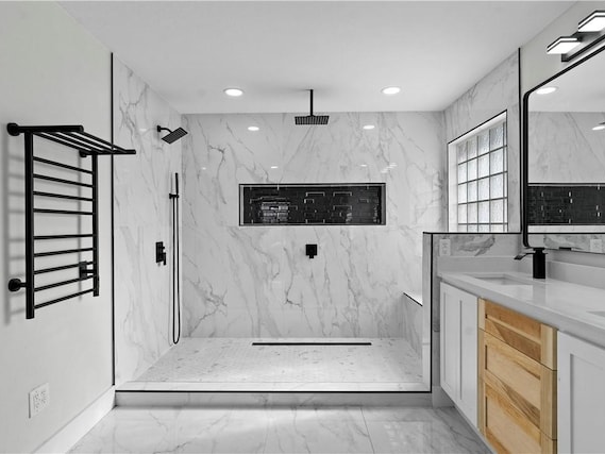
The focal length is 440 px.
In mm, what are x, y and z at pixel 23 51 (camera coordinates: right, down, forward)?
(-1287, -810, 2056)

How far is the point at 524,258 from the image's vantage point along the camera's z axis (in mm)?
2880

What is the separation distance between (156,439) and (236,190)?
2.56 metres

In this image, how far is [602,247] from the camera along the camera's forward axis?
2.19m

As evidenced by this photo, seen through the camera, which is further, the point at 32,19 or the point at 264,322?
the point at 264,322

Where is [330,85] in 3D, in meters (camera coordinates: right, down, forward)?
(0.22, -1.15, 3.59)

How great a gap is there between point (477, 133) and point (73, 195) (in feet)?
10.3

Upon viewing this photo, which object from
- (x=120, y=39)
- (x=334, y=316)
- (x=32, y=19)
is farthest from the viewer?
(x=334, y=316)

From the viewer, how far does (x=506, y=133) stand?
3.03 m

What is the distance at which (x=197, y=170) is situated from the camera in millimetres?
4549

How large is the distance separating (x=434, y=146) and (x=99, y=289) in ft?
11.0

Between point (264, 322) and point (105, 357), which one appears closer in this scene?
point (105, 357)

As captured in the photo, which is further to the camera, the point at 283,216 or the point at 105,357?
the point at 283,216

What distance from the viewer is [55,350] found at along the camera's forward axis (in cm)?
230

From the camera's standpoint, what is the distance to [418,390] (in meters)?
2.98

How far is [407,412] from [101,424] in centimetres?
193

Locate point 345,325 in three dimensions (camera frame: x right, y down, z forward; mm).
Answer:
(431, 1001, 4490)

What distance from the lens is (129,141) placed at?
3.24 metres

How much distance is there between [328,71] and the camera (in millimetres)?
3278

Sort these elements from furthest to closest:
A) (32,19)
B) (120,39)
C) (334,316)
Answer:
(334,316) > (120,39) > (32,19)

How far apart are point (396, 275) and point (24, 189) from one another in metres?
3.38

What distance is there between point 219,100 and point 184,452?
2.87 m

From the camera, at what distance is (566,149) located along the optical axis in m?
2.38
